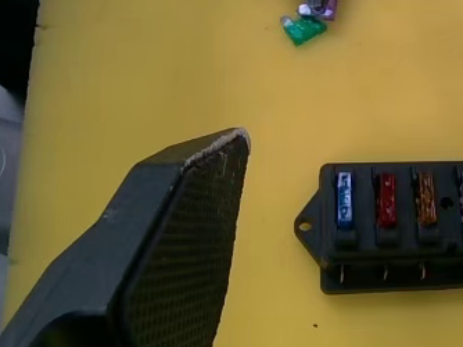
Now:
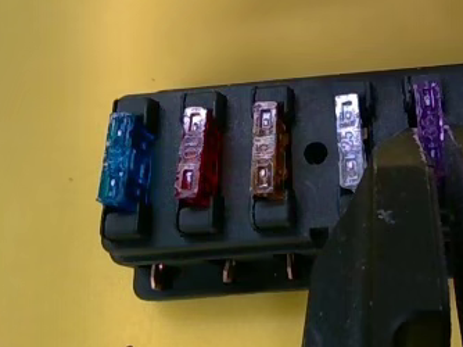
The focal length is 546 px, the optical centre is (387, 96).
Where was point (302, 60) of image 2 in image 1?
[405, 150]
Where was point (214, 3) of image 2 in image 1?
[346, 110]
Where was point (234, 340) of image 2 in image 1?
[379, 319]
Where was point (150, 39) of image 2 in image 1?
[307, 130]
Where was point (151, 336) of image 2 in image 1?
[326, 316]
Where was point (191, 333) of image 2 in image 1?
[351, 315]
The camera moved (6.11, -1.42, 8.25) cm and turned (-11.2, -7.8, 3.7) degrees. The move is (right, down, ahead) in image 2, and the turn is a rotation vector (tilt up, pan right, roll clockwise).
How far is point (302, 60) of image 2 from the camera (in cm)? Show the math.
Same point in image 1: (405, 150)
Lens distortion: small
Without the rotation = (405, 150) rotated by (11.2, 7.8, -3.7) degrees = (480, 39)
Parallax in x = 480 - 302 = 178 px
Pixels from centre = 480 - 387 = 93 px
Depth = (focal length * move right - pixels from centre * move ahead) / parallax = (546 * 6.11 - 93 * 8.25) / 178 = (3336.06 - 767.25) / 178 = 2568.81 / 178 = 14.4 cm
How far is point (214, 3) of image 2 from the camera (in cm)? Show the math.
Same point in image 1: (346, 110)
Lens distortion: small
Without the rotation = (346, 110) rotated by (11.2, 7.8, -3.7) degrees = (418, 3)
Parallax in x = 418 - 214 = 204 px
Pixels from centre = 418 - 387 = 31 px
Depth = (focal length * move right - pixels from centre * move ahead) / parallax = (546 * 6.11 - 31 * 8.25) / 204 = (3336.06 - 255.75) / 204 = 3080.31 / 204 = 15.1 cm
